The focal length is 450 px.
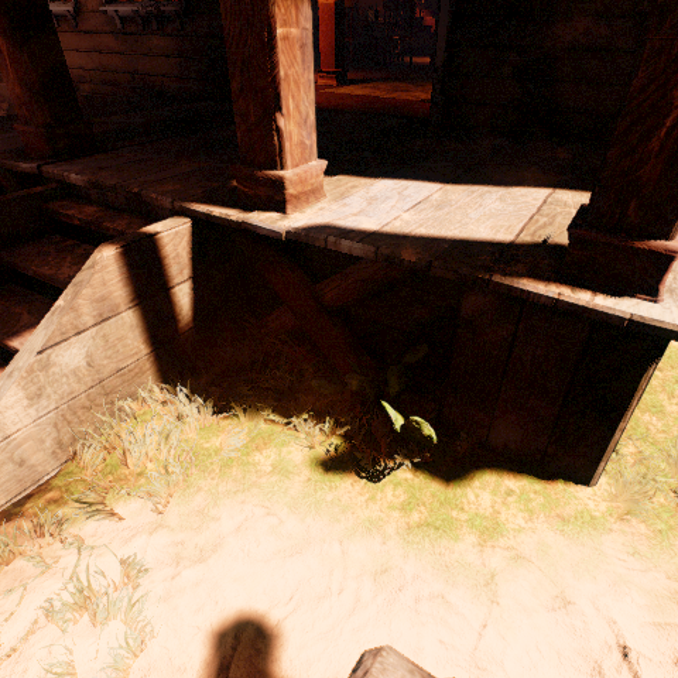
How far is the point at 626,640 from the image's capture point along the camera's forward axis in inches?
60.1

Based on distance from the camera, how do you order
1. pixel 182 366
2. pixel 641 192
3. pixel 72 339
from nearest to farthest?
pixel 641 192
pixel 72 339
pixel 182 366

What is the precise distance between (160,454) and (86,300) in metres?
0.81

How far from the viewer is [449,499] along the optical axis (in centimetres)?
203

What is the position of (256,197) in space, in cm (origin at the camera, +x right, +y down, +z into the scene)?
(-42, -73, 239)

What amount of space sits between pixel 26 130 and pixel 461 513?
144 inches

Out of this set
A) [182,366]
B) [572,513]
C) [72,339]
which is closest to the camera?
[572,513]

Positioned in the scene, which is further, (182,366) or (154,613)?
(182,366)

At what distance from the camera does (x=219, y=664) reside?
5.01 feet

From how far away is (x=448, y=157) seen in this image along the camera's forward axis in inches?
131

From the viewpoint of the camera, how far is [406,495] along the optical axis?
6.77 feet

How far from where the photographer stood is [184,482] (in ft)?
7.03

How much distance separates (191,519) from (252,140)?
5.89 feet

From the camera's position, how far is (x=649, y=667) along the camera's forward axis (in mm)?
1473

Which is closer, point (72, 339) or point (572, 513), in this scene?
point (572, 513)

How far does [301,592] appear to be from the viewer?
1718mm

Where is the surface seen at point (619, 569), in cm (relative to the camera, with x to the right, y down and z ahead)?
(115, 95, 176)

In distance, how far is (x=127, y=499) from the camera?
81.9 inches

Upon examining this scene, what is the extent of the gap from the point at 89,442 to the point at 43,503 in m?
0.31

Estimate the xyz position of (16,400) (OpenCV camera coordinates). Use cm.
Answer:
(-138, 27, 199)

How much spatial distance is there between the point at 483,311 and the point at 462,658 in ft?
4.35

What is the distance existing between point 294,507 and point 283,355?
1.11m
